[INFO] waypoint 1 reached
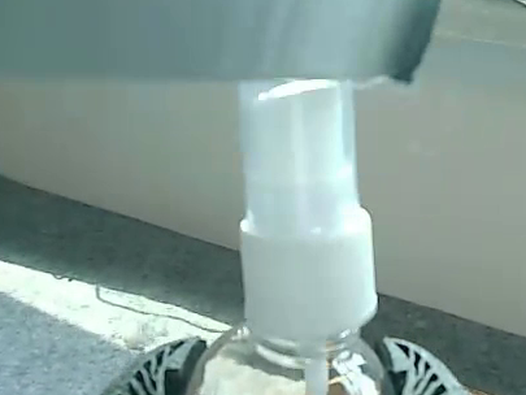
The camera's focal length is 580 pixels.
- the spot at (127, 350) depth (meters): 0.449
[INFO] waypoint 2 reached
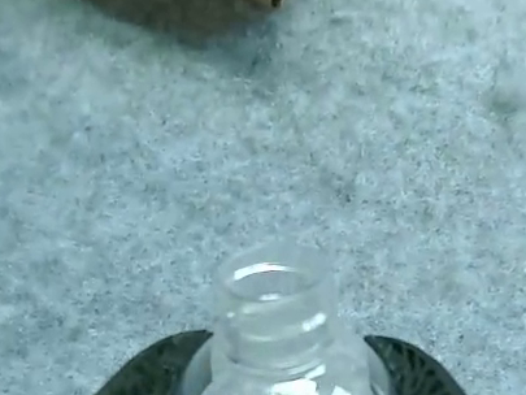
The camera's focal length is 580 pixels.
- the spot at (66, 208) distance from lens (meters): 0.176
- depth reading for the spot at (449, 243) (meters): 0.193
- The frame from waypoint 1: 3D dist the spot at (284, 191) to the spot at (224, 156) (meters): 0.482
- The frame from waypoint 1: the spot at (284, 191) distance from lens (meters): 0.096
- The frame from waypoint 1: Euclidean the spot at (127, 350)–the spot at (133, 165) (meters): 0.241
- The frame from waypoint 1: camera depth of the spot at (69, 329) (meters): 0.473
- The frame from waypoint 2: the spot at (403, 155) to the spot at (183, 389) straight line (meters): 0.116
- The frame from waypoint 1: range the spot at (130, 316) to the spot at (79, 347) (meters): 0.050
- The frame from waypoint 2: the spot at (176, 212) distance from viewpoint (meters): 0.180
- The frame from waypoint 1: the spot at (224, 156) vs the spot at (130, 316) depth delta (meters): 0.085
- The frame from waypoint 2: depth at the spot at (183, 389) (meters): 0.106
